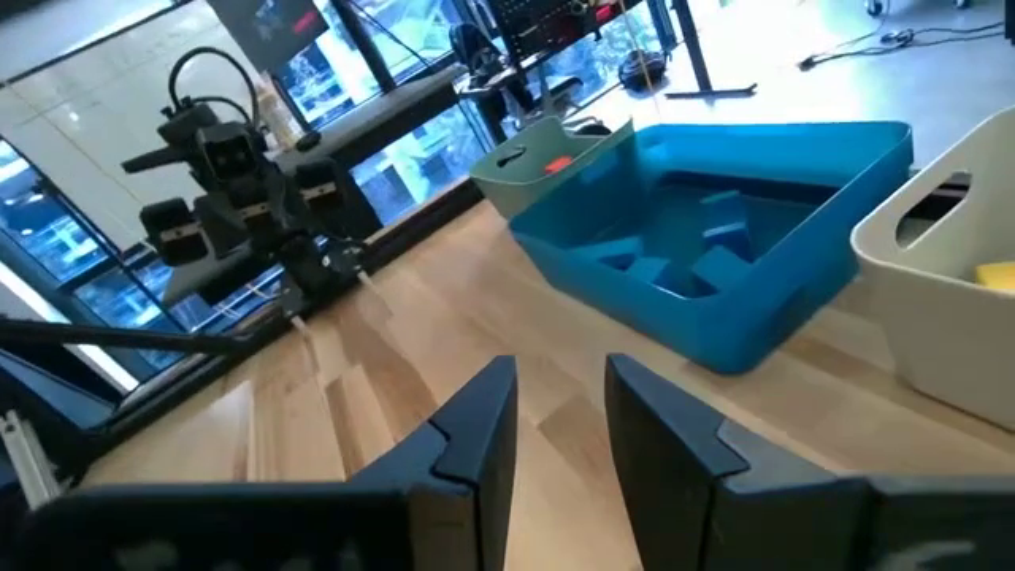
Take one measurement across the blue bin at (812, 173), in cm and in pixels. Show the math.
True size ≈ 21.3 cm
Opposite edges: (606, 313), (865, 122)
Apparent size = √((865 - 606)² + (313 - 122)²) = 322 px
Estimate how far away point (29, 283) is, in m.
2.26
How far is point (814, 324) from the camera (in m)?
0.31
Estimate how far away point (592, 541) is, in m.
0.26
